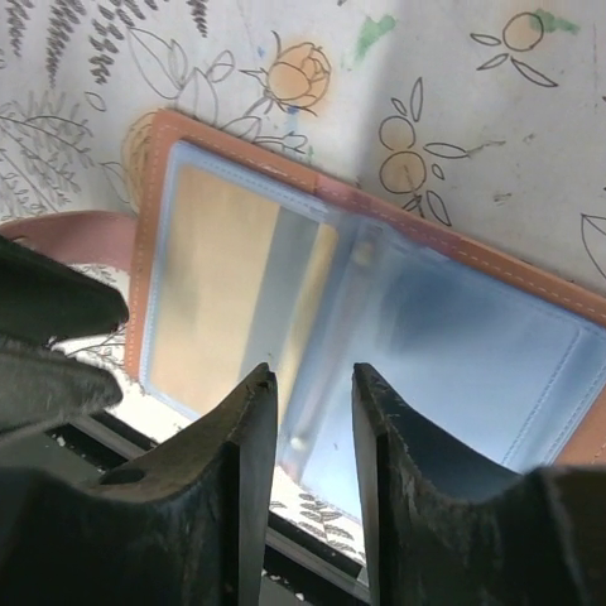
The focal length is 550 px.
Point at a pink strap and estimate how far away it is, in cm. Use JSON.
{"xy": [73, 232], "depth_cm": 19.1}
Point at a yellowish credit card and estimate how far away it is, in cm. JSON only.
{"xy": [205, 285], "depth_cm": 18.3}
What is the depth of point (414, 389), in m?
0.159
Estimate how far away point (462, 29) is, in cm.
12.6
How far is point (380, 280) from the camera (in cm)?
15.4
